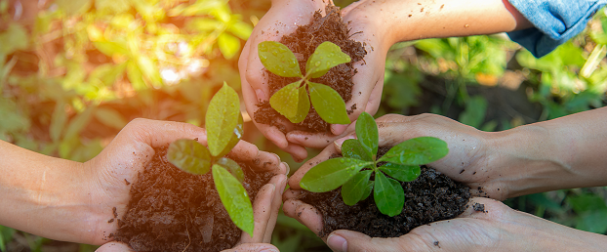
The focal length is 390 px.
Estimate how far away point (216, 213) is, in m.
0.342
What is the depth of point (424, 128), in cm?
38.8
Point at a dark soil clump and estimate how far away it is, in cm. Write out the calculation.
Location: (414, 213)
Endpoints: (324, 217), (468, 195)
Size in pixels = √((468 - 324)² + (217 - 195)²) = 146 px
Real size ≈ 13.6 cm
Distance from the camera = focal length × real size / size in pixels = 390 × 13.6 / 146 = 36.3 cm
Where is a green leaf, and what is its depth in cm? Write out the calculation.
Location: (222, 118)
Endpoints: (214, 155), (228, 86)
Size in pixels = √((228 - 214)² + (155 - 86)²) = 70 px
Real size ≈ 5.1 cm
Distance from the camera = focal length × real size / size in pixels = 390 × 5.1 / 70 = 28.4 cm
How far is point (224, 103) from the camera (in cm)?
28.1
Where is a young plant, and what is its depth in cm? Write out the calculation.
Location: (214, 155)
Endpoints: (212, 99), (239, 228)
Size in pixels = √((239 - 212)² + (228 - 99)²) = 132 px
Real size ≈ 9.5 cm
Distance from the camera = focal length × real size / size in pixels = 390 × 9.5 / 132 = 28.1 cm
